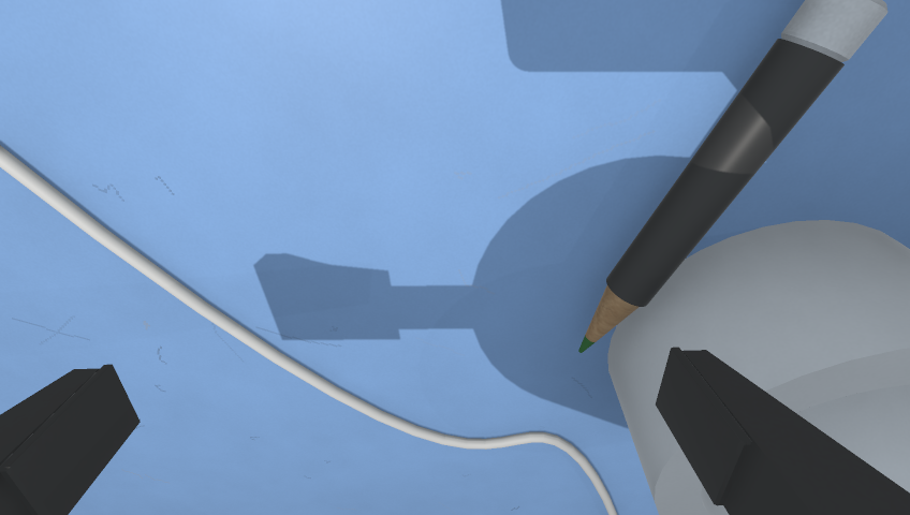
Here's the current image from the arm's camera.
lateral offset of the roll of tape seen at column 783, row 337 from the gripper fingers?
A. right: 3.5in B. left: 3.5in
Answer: A.
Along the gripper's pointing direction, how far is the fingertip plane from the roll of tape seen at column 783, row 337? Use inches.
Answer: 0.5in.
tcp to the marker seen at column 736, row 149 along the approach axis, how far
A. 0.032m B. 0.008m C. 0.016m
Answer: A.
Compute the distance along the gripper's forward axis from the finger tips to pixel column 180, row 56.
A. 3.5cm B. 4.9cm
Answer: B.
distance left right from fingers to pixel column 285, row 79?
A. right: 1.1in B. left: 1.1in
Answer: B.
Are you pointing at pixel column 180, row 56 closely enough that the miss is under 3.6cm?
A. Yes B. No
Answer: B.
